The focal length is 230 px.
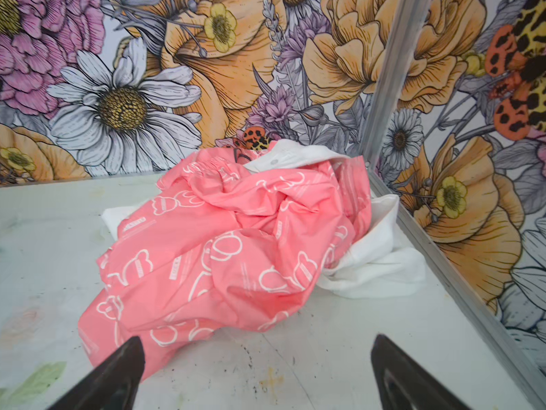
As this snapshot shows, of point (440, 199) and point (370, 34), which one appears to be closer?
point (440, 199)

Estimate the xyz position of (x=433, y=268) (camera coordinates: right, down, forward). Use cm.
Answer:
(24.6, 9.2, 36.8)

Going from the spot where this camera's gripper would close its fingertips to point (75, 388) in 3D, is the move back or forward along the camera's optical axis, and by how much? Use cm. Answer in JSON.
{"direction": "back", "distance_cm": 3.2}

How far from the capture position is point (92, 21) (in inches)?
15.43

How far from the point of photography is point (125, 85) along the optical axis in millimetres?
453

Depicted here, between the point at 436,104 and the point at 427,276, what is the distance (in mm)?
282

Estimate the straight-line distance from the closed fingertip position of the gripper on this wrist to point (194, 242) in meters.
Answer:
0.15

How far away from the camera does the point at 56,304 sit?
0.951ft

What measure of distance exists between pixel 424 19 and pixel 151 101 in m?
0.54

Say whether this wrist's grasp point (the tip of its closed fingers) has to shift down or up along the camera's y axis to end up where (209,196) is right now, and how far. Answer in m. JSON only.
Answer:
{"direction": "up", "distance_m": 0.063}

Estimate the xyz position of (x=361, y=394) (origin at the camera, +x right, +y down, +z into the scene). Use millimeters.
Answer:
(90, 181, 233)

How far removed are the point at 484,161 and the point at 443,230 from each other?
5.01 inches

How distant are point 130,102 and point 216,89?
0.599 ft

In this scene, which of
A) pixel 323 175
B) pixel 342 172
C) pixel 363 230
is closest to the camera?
pixel 323 175

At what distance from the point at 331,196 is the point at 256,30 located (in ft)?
1.23

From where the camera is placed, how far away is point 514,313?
32.7cm

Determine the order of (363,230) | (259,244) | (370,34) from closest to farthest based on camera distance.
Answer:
(259,244), (363,230), (370,34)

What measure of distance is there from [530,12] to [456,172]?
0.19m

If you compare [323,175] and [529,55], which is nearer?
[323,175]

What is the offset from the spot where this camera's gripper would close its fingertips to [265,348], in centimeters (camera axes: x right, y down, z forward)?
(-0.2, 10.1, 16.9)

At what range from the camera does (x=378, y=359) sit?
0.09m

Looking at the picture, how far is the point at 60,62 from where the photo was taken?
0.41 m

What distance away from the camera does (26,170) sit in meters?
0.52

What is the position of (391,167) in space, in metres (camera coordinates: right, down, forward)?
(0.274, -0.080, 0.560)

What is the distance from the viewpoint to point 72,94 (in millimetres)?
444

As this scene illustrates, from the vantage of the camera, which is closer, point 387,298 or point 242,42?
point 387,298

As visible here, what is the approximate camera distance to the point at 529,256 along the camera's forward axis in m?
0.31
